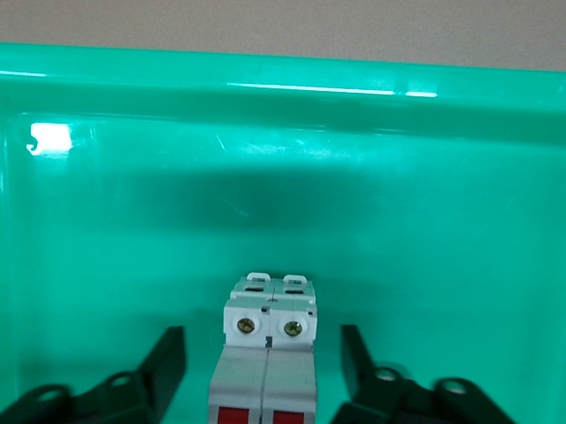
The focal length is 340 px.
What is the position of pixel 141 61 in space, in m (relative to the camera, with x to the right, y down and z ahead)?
(-0.054, -0.058, 0.128)

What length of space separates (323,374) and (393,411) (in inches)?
3.90

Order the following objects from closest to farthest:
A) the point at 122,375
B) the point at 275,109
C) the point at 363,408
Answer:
the point at 363,408 < the point at 122,375 < the point at 275,109

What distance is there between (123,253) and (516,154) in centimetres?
19.9

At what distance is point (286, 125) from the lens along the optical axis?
0.159 meters

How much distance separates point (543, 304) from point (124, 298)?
8.51 inches

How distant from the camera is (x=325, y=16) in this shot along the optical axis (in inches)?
6.10

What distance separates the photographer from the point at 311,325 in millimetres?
134

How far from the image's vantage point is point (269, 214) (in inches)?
6.68

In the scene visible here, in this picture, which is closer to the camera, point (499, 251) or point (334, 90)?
point (334, 90)

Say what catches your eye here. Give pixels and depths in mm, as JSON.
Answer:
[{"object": "breaker", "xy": [268, 353], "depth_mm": 132}]

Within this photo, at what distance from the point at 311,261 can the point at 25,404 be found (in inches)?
4.71

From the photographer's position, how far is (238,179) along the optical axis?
0.167 metres

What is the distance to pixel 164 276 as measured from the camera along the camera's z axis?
0.177 m

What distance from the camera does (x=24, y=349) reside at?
0.607 ft

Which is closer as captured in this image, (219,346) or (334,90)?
(334,90)

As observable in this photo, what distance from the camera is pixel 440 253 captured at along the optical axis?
170 millimetres

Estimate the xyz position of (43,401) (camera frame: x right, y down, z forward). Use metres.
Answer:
(-0.070, 0.055, 0.099)
